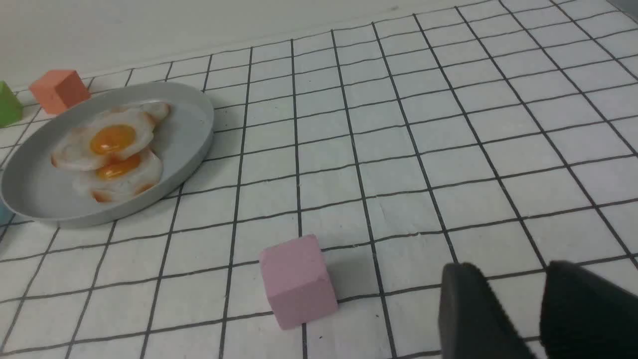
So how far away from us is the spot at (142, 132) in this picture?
Maybe 40 cm.
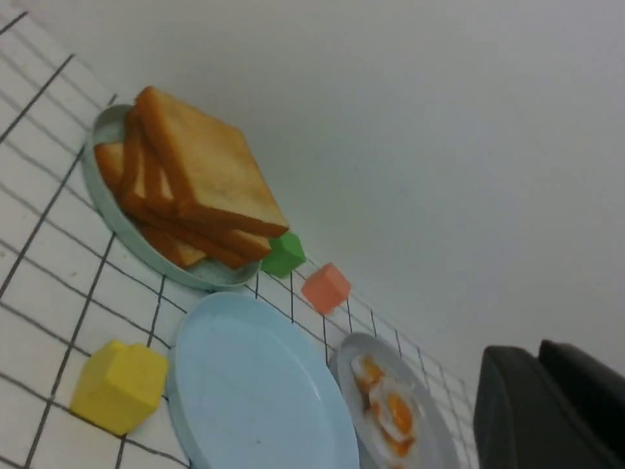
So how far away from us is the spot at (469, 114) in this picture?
Maybe 59 cm.
